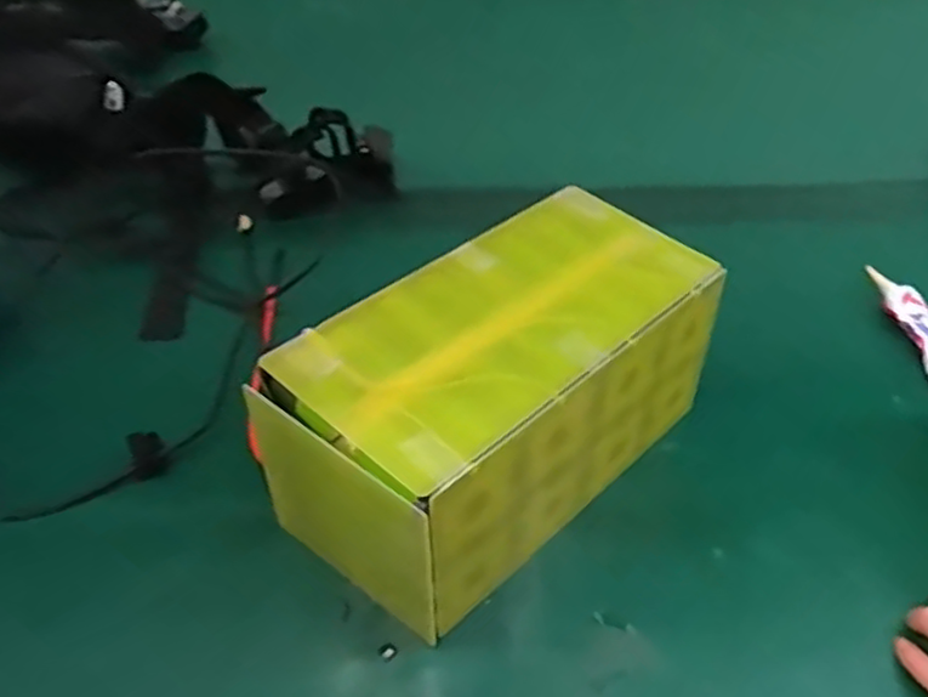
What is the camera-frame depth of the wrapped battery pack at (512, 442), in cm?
55.7
